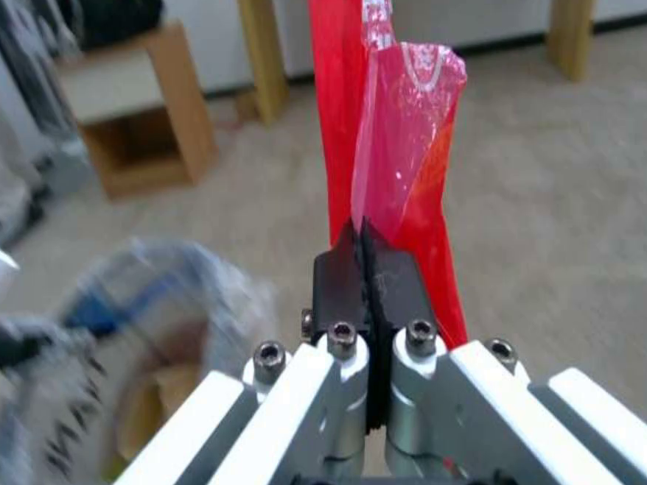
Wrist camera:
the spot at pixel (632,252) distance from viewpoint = 33 inches.
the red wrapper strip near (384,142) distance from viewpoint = 5 inches.
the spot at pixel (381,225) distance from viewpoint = 5 inches.
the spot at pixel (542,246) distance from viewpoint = 36 inches.
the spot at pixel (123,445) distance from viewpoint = 17 inches.
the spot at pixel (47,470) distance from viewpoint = 14 inches.
